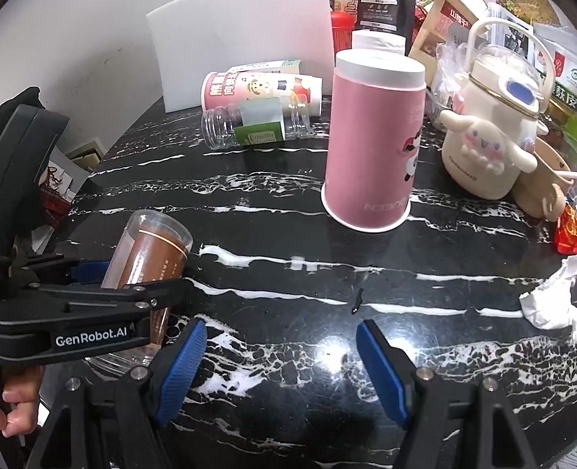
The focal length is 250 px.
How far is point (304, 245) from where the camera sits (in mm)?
212

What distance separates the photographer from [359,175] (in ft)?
0.58

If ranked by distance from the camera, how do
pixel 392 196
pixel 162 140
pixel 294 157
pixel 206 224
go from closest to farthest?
pixel 392 196
pixel 206 224
pixel 294 157
pixel 162 140

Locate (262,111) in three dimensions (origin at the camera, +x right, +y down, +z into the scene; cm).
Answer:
(-2.9, -14.5, 26.7)

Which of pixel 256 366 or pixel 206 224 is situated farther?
pixel 206 224

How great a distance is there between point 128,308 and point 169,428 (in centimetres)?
12.0

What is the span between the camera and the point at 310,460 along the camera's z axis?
4.39 inches

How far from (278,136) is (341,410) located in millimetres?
283

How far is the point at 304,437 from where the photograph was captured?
4.83 inches

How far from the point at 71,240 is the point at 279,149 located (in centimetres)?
32.8

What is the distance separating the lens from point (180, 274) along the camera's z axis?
175 mm

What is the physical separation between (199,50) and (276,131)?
0.28 m

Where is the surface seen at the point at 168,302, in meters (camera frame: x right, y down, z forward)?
(-0.077, 0.043, 0.143)

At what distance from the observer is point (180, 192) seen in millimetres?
277

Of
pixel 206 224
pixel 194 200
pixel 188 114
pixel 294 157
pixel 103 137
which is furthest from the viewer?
pixel 103 137

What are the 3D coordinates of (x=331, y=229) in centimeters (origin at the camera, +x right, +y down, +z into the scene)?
(3.8, -0.5, 21.9)

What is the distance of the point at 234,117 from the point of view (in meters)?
0.27

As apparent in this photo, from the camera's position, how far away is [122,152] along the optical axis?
1.266 ft

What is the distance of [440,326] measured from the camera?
0.15 metres

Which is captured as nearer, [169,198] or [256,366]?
[256,366]

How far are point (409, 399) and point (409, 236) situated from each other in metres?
0.17

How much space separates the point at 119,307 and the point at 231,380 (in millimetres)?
102
